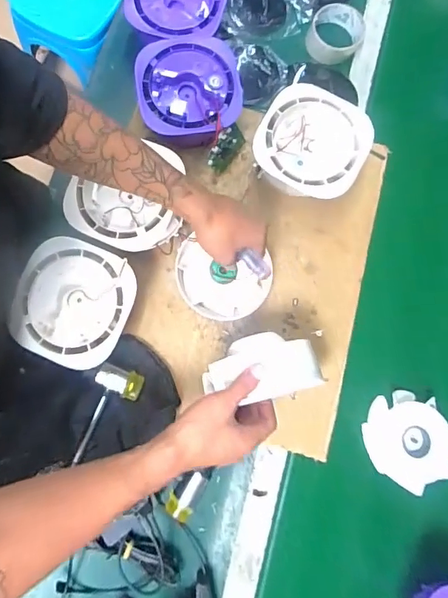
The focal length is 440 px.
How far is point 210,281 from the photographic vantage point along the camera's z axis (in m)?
0.62

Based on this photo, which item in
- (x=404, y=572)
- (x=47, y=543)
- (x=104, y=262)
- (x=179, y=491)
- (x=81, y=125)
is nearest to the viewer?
(x=81, y=125)

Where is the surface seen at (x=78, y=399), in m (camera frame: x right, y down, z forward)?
(-0.192, 0.117, 0.595)

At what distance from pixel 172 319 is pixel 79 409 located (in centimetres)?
16.4

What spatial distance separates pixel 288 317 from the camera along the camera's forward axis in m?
0.66

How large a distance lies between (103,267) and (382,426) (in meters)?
0.42

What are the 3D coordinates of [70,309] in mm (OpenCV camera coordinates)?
(-198, 4, 557)

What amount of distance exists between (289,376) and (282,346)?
3.2 centimetres

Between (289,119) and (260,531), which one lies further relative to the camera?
(260,531)

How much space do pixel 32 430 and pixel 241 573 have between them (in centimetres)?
31.8

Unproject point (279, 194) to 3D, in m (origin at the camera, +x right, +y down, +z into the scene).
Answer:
(0.080, -0.165, 0.651)

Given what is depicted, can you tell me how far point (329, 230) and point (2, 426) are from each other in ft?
1.67

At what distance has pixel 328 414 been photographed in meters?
0.65

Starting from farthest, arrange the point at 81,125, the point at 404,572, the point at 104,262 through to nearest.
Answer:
the point at 404,572 > the point at 104,262 > the point at 81,125

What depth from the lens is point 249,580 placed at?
0.66 metres

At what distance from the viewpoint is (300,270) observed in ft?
2.18

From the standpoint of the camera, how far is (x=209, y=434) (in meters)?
0.47

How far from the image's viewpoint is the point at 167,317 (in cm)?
63.8

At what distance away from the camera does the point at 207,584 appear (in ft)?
2.12

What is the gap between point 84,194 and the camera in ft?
1.76

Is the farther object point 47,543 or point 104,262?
point 104,262

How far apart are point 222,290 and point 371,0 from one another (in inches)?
22.27

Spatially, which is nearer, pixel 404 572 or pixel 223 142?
pixel 223 142
